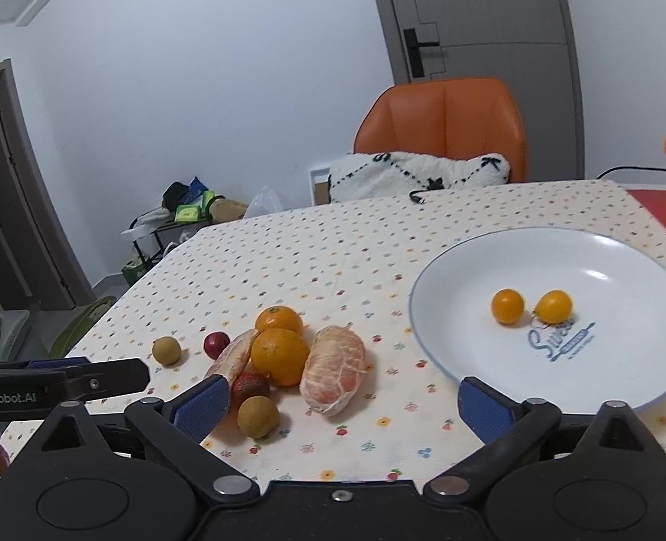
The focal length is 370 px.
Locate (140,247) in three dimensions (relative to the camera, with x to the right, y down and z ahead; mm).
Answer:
(-1208, -157, 2104)

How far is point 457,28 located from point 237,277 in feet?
5.102

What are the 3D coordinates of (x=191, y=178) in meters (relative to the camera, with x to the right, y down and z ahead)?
(-0.815, -0.536, 1.987)

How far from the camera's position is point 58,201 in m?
2.145

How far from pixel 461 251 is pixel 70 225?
2.875 m

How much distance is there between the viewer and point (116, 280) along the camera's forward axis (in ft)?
8.312

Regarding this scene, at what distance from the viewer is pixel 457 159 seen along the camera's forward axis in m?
0.911

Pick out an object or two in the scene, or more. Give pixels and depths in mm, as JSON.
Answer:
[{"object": "desk", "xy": [332, 240], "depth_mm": 465}, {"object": "white plate", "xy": [580, 260], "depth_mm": 262}]

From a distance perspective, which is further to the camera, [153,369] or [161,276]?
[161,276]

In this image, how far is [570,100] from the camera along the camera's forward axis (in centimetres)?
133.9

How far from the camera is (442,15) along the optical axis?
4.297 feet

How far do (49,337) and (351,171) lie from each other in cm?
259.6

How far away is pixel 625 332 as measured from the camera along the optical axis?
19.9 cm

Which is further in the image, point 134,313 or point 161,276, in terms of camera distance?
point 161,276

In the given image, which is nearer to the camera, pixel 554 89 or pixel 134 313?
pixel 134 313

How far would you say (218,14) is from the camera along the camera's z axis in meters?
1.488

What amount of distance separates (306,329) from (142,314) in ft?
0.774

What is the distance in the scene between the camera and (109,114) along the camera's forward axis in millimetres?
1866
